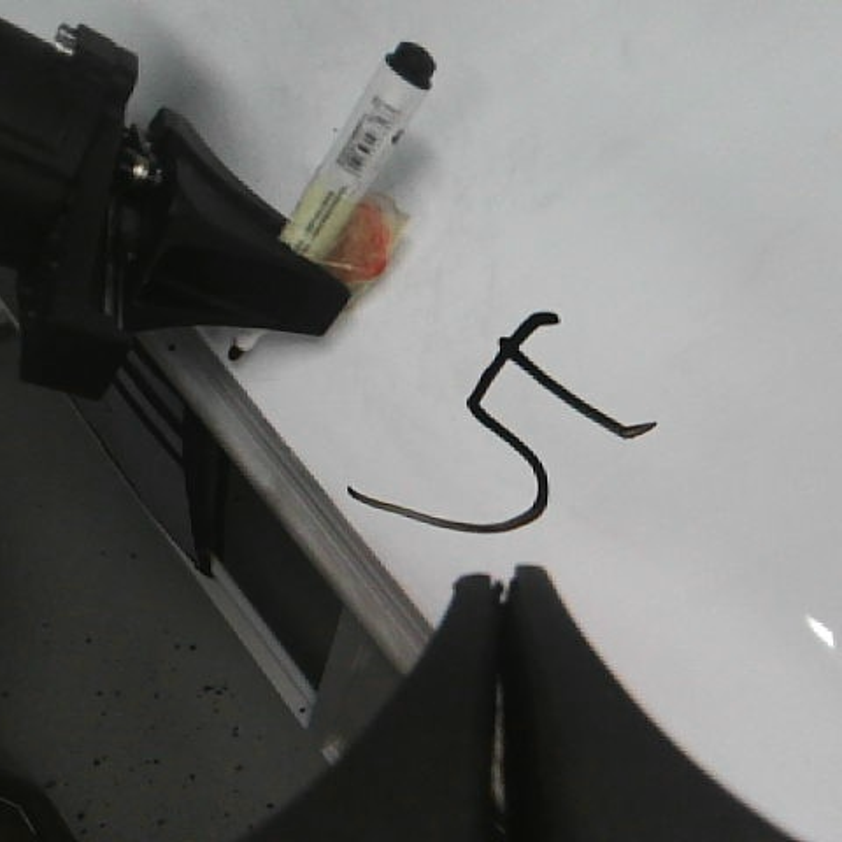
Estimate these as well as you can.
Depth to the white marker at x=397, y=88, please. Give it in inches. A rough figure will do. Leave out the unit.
10
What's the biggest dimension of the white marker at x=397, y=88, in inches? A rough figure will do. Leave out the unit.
3
